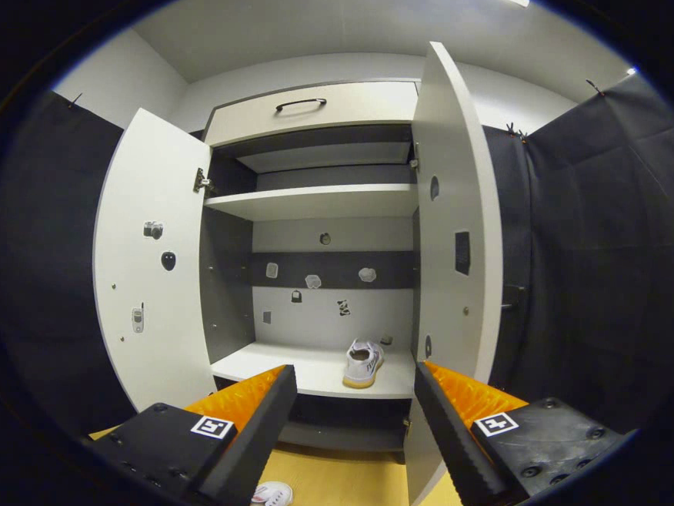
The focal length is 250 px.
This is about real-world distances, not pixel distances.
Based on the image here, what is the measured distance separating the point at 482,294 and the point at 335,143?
51.8 cm

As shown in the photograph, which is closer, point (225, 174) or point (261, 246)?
point (225, 174)

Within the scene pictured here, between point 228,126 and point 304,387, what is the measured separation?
2.217ft

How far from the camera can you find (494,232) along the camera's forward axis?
0.154 meters

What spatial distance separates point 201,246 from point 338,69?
1410mm

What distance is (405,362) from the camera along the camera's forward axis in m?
0.565

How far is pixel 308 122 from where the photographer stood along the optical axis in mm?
449

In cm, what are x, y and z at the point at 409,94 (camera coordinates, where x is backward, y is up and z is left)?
(-43.2, 40.5, -15.5)

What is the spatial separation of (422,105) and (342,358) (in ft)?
2.213

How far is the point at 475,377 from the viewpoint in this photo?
0.488 ft

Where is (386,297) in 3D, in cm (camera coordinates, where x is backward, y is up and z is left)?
(-69.7, -14.7, -14.3)

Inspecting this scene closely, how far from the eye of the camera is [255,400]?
0.096m

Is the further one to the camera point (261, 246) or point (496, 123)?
point (496, 123)

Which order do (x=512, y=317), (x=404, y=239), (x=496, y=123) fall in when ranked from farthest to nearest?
(x=496, y=123) → (x=512, y=317) → (x=404, y=239)

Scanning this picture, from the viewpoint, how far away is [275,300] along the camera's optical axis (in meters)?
0.757

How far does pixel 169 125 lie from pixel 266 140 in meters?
0.227

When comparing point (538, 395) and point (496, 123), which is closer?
point (538, 395)

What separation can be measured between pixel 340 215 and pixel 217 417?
26.07 inches

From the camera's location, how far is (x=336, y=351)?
67.6 cm

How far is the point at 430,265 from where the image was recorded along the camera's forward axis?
0.340 meters

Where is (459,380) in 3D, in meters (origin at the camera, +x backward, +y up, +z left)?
(-0.102, -0.076, -0.063)

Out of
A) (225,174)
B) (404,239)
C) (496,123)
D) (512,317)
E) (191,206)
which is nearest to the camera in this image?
(191,206)

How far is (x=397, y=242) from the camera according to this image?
705 mm
